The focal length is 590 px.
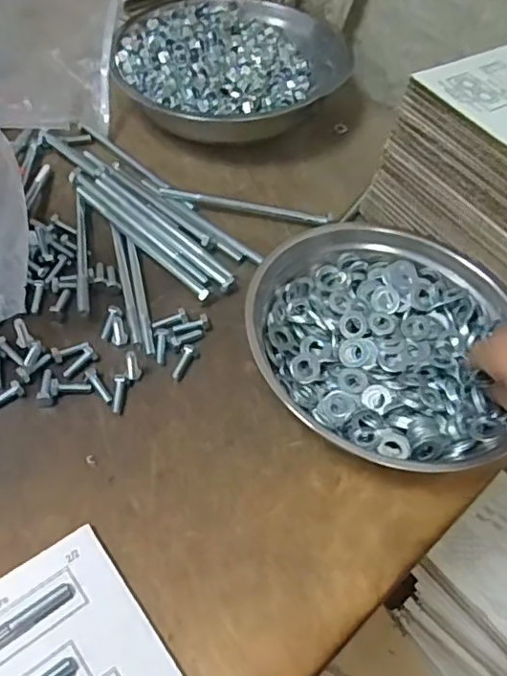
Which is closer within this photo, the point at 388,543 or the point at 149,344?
the point at 388,543

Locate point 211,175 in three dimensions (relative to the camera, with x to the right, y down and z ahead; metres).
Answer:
(-0.044, -0.171, 0.632)

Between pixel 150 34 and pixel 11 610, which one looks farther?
pixel 150 34

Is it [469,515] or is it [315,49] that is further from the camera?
[469,515]

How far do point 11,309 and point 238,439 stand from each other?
0.724ft

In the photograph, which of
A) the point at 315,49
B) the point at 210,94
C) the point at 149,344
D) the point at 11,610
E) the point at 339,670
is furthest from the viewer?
the point at 339,670

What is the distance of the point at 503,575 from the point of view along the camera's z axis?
2.775ft

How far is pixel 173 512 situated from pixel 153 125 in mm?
451

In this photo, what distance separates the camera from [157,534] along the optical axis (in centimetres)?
39.9

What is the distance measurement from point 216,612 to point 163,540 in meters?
0.058

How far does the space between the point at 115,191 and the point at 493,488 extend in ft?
2.311

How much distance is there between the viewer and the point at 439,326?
1.637 feet

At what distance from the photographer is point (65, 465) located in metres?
0.422

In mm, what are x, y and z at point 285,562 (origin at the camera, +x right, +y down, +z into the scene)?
(22, 152, 397)

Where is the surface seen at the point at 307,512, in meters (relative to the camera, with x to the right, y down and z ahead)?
(0.038, 0.125, 0.421)

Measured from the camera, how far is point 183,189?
23.86 inches

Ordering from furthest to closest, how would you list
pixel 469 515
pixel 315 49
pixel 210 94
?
pixel 469 515 → pixel 315 49 → pixel 210 94

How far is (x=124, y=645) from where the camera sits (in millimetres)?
350

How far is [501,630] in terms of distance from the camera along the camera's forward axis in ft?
2.686

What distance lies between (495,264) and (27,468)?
15.71 inches

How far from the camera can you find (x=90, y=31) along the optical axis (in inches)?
27.25

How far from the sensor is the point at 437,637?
94.9cm

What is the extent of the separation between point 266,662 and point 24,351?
29.1 centimetres
